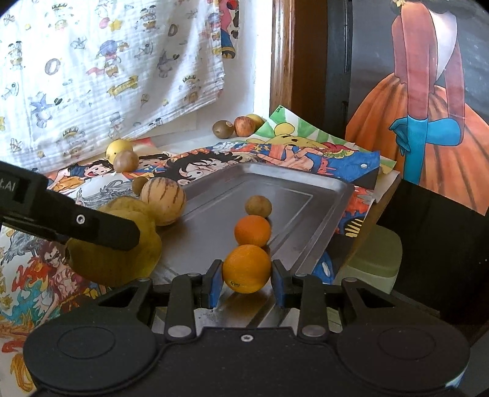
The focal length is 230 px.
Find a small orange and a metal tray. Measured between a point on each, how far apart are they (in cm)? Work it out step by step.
Small orange: at (247, 267), depth ≈ 12.5 cm
Metal tray: at (309, 204), depth ≈ 27.1 cm
Offset across the image ≈ 8.6 cm
Depth offset = 27.1 − 12.5 = 14.6 cm
Straight-line distance = √(offset across the image² + depth offset²) = √(8.6² + 14.6²) = 16.9 cm
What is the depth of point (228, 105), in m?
0.614
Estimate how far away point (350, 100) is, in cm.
65.0
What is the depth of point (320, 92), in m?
0.683
